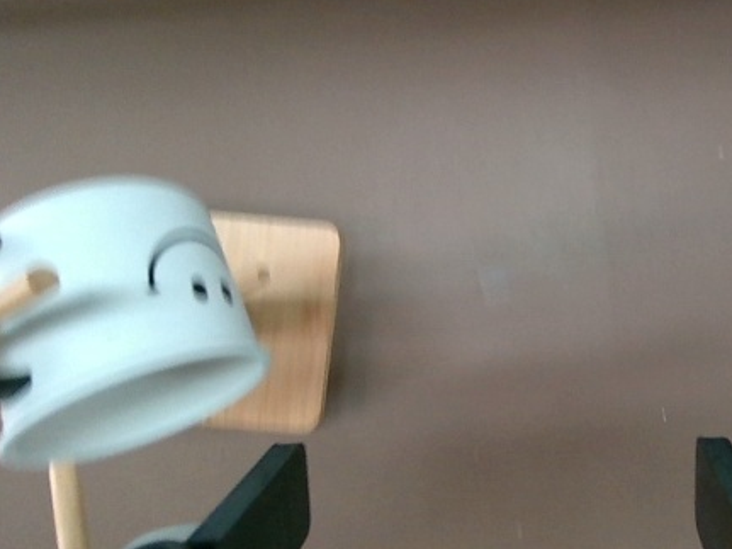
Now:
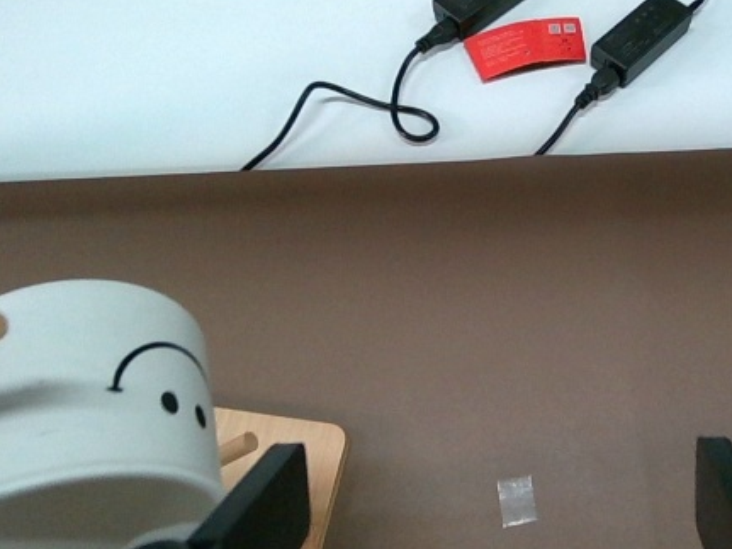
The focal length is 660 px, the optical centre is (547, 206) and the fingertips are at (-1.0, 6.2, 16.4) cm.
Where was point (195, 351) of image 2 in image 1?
[203, 226]
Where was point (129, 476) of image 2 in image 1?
[187, 361]
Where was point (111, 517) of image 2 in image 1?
[172, 377]
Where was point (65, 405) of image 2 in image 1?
[117, 310]
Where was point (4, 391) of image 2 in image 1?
[63, 307]
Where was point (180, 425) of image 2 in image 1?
[213, 309]
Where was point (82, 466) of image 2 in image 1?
[150, 362]
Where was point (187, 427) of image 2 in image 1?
[218, 308]
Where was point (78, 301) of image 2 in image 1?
[94, 206]
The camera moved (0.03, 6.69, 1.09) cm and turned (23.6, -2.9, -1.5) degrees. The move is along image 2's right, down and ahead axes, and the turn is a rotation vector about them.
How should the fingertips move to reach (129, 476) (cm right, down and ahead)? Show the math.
In image 1: (187, 361)
Lens distortion: small
Without the rotation = (187, 361) rotated by (-23.6, 2.9, 1.5) degrees = (152, 677)
Shift in y = 677 - 476 = 201 px
Pixels from centre = 677 - 206 = 471 px
Depth = (focal length * move down - pixels from centre * move ahead) / shift = (660 * 6.69 - 471 * 1.09) / 201 = (4415.4 - 513.39) / 201 = 3902.01 / 201 = 19.4 cm
Right of the camera: about -12.4 cm
Down from the camera: about 8.1 cm
Offset = (right, down, depth) - fingertips = (-12.4, 8.1, 19.4) - (-1.0, 6.2, 16.4) = (-11.4, 1.9, 3.0) cm
Between the fingers? no
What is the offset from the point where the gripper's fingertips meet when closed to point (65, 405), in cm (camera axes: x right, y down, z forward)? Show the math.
In image 1: (117, 310)
Lens distortion: small
Without the rotation = (117, 310) rotated by (-23.6, 2.9, 1.5) degrees = (92, 604)
Shift in y = 604 - 405 = 199 px
Pixels from centre = 604 - 206 = 398 px
Depth = (focal length * move down - pixels from centre * move ahead) / shift = (660 * 6.69 - 398 * 1.09) / 199 = (4415.4 - 433.82) / 199 = 3981.58 / 199 = 20.0 cm
Right of the camera: about -14.8 cm
Down from the camera: about 6.1 cm
Offset = (right, down, depth) - fingertips = (-14.8, 6.1, 20.0) - (-1.0, 6.2, 16.4) = (-13.8, -0.1, 3.6) cm
Between the fingers? no
